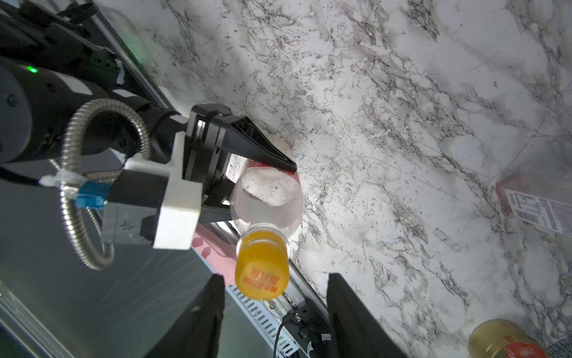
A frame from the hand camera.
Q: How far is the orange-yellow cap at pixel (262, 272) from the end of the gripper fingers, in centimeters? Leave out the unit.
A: 1.0
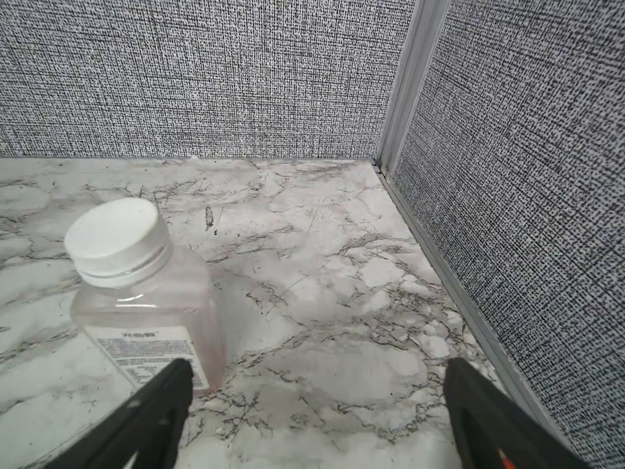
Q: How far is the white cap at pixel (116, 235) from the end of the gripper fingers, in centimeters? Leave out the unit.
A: 11.0
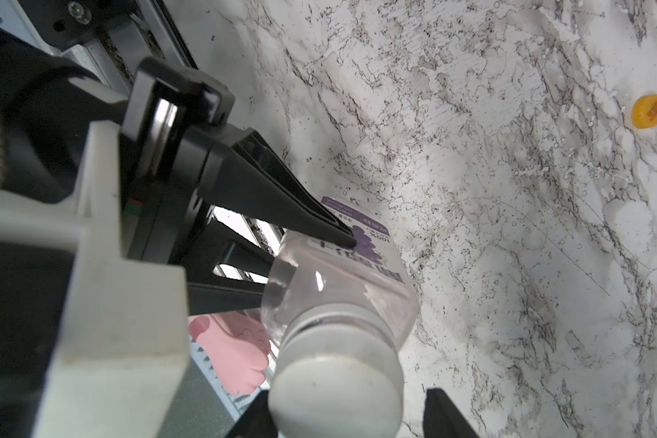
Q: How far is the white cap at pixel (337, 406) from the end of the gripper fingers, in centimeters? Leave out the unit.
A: 1.5
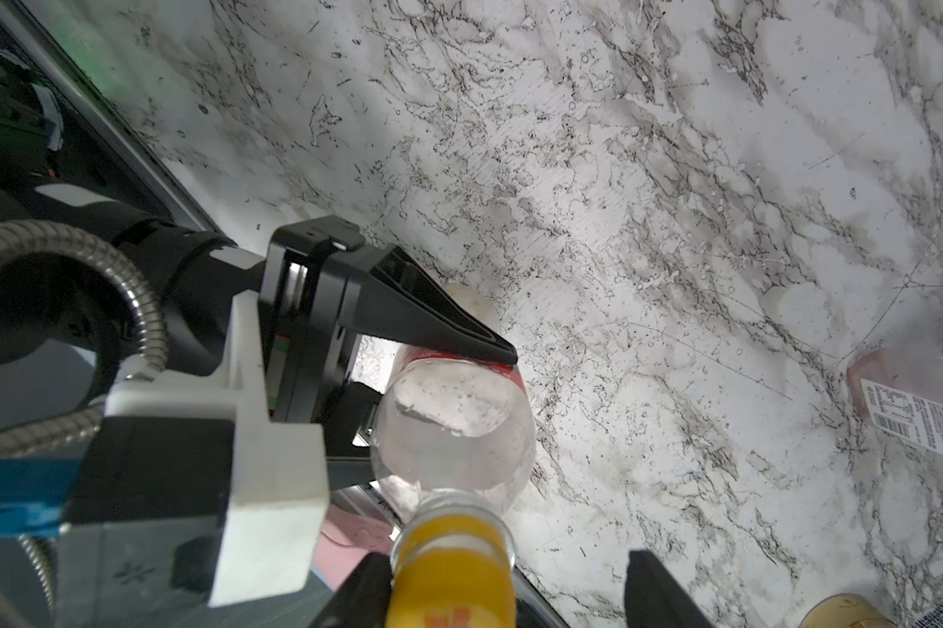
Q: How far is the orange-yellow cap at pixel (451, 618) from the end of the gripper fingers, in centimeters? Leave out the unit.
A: 1.7
